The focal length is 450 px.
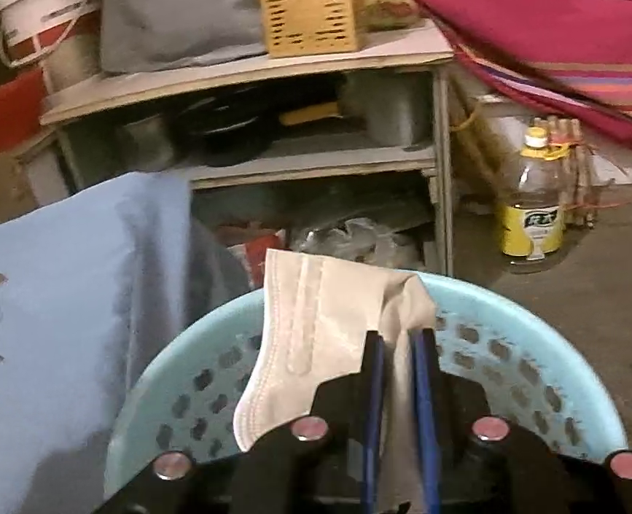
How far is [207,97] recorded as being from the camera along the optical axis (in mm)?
862

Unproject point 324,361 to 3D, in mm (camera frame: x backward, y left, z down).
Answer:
(-145, -2, 34)

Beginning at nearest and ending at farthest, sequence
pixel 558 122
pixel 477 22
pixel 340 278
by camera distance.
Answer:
pixel 340 278, pixel 477 22, pixel 558 122

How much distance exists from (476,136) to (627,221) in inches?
21.46

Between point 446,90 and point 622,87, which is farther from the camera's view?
point 622,87

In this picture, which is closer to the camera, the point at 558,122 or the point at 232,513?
the point at 232,513

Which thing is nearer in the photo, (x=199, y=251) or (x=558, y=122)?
(x=199, y=251)

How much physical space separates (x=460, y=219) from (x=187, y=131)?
0.72 metres

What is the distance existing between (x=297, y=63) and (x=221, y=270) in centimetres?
33.4

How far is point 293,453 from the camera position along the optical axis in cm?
7.5

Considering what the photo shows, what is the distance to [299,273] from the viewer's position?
163 mm

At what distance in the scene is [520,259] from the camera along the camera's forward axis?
38.10 inches

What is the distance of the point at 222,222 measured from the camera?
3.495 feet

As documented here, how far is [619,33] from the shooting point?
799 mm

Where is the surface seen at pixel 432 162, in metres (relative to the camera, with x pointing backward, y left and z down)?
(-0.734, -0.197, -0.161)

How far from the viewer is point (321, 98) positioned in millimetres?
864

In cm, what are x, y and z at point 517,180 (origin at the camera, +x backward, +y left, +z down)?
(-90.0, -43.6, -16.6)

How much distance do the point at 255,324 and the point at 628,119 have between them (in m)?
1.16

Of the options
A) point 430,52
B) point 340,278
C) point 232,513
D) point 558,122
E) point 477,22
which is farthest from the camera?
point 558,122

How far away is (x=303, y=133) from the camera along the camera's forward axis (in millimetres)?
867

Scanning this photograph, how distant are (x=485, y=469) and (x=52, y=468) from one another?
25.9 centimetres

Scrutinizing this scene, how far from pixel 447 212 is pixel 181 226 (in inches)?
18.52

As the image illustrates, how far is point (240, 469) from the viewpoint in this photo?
0.07 meters
